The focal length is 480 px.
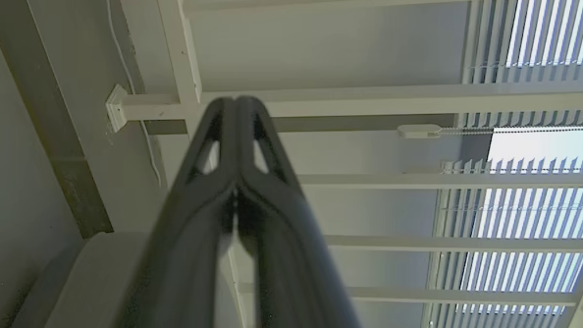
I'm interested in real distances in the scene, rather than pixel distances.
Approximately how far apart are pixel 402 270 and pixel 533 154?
0.440 m

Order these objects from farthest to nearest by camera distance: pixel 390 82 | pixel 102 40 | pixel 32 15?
pixel 390 82 → pixel 102 40 → pixel 32 15

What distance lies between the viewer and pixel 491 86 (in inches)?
35.19

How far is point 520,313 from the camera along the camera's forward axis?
135.9 centimetres

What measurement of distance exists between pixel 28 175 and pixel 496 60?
0.906 m

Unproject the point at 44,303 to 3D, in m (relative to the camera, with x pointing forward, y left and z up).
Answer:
(0.684, 0.359, -0.206)

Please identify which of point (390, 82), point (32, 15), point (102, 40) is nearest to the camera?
point (32, 15)

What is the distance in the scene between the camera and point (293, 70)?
1.137 metres

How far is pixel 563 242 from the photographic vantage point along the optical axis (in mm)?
1154

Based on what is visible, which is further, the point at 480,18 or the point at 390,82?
the point at 390,82

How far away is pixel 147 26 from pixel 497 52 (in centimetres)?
73.3

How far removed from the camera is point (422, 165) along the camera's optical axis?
4.009 ft

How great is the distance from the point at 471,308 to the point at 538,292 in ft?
0.532

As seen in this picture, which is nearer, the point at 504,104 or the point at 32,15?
the point at 32,15

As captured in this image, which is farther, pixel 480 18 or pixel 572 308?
pixel 572 308

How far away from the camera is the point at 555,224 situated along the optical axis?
116.0 cm

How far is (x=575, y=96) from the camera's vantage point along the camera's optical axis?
87.9 cm

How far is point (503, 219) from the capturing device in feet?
3.808

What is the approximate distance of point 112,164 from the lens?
3.012 feet

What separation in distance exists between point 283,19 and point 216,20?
152 millimetres

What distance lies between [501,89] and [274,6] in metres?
0.429

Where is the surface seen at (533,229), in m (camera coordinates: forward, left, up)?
(1.180, -0.530, -0.138)

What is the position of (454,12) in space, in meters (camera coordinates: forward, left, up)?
(1.024, -0.341, 0.321)
